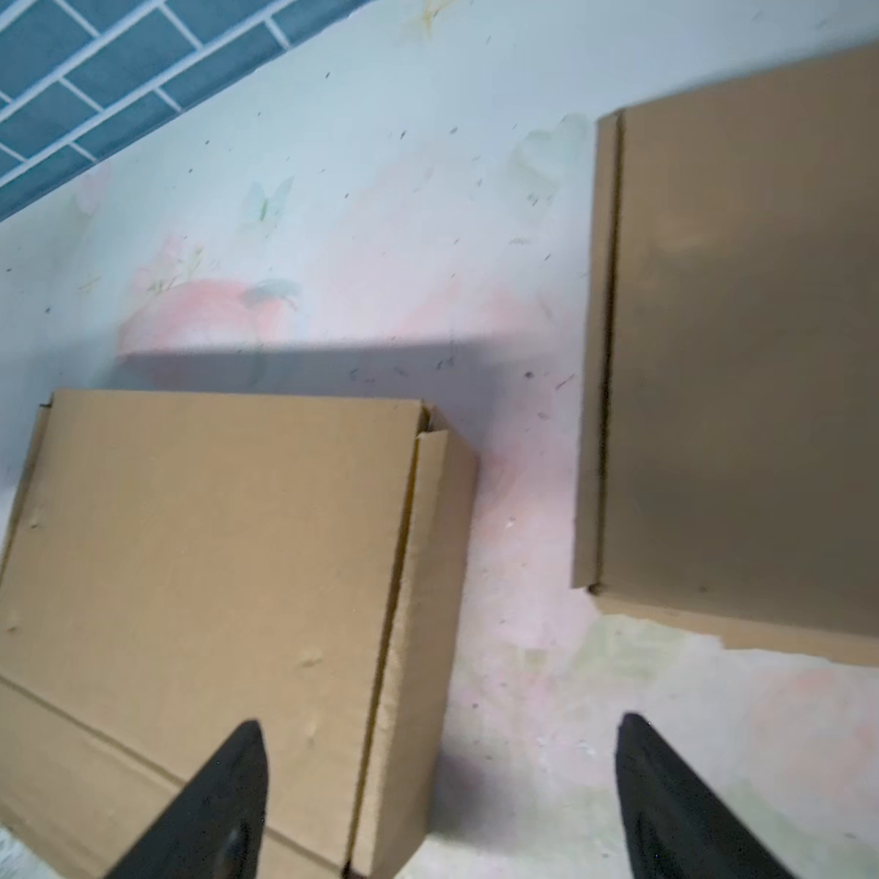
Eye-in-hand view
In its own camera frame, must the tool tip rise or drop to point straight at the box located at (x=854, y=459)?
up

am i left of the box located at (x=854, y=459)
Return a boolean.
True

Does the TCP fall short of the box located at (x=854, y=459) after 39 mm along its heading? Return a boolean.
True

